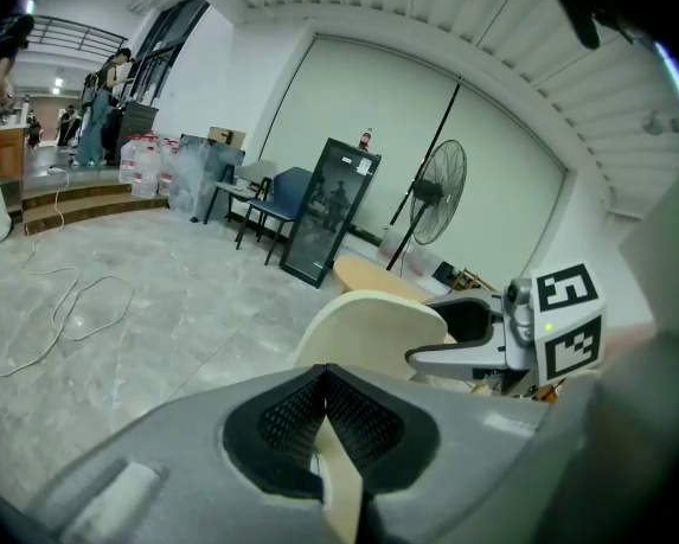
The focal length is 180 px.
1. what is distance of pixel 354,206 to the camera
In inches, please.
46.3 inches
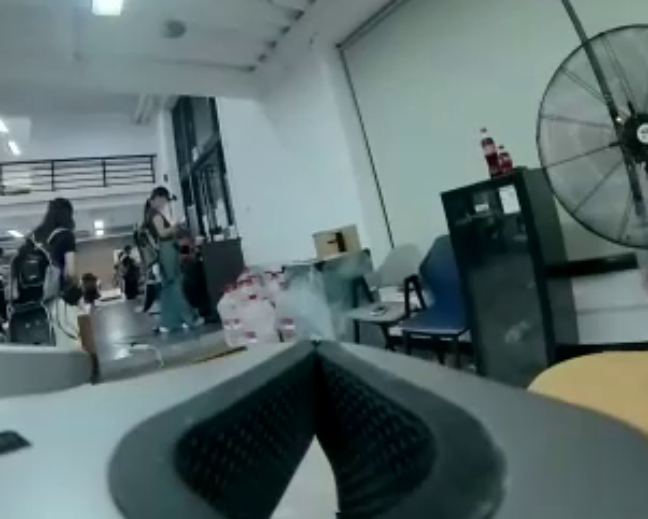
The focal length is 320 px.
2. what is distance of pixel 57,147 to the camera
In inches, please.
207.2 inches
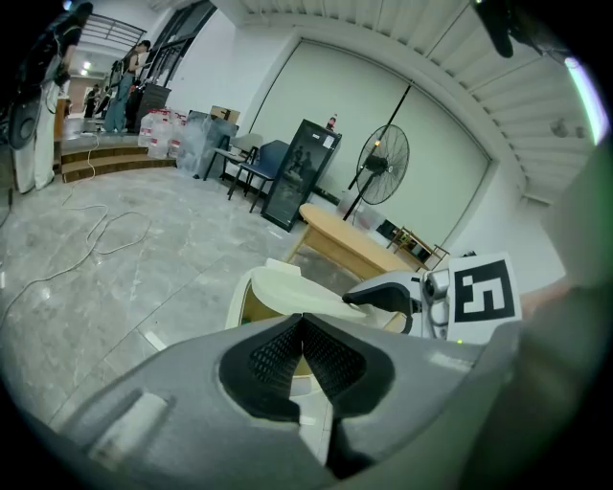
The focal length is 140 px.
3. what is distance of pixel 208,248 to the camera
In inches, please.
31.9 inches
